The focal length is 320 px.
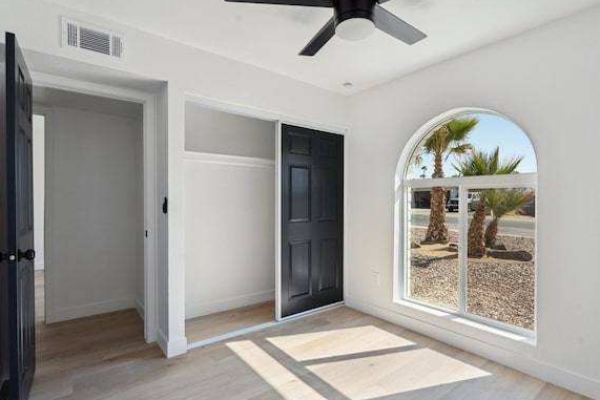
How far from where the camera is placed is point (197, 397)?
6.89 feet

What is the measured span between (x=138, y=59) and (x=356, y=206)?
256 cm

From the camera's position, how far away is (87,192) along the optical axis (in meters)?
3.70

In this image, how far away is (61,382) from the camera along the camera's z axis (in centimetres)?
228

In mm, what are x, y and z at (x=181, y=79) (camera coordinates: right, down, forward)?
(-979, -1002, 2698)

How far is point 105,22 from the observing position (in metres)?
2.37

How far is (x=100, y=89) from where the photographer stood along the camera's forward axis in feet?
8.81

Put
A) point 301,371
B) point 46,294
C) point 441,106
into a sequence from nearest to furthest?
1. point 301,371
2. point 441,106
3. point 46,294

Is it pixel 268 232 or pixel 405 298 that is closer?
pixel 405 298

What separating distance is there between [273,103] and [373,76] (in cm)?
106

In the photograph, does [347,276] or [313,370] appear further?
[347,276]

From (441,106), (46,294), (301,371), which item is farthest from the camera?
(46,294)

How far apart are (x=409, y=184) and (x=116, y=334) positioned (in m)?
3.27

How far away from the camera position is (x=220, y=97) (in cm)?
289

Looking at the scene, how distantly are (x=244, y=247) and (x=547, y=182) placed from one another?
3.08 meters

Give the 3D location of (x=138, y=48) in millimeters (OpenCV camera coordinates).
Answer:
(-1231, -1156, 2501)

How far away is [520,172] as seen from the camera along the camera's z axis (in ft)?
8.15

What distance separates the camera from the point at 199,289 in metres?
3.56

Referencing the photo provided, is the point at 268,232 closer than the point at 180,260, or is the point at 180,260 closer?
the point at 180,260

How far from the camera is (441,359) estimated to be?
2538mm

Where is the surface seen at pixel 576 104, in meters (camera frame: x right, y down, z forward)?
(1.90, -0.66, 2.12)

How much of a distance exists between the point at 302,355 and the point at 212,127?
2630 mm

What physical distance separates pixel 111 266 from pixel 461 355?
3791 millimetres
